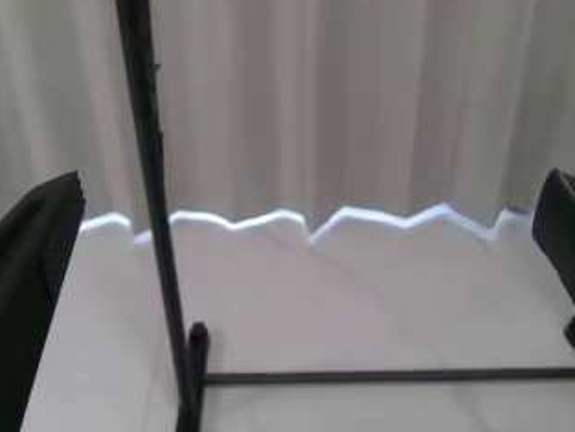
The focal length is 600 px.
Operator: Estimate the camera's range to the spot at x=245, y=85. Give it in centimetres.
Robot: That's 129.3 centimetres.
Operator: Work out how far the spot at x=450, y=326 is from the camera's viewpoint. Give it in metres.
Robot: Maybe 1.188 metres.
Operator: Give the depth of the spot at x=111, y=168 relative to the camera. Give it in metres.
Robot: 1.373 metres, roughly.
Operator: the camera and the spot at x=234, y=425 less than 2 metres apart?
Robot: Yes.
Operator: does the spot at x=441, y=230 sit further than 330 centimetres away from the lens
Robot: No.
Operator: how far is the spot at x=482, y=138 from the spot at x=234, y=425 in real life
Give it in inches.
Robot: Around 33.1 inches, point to point.
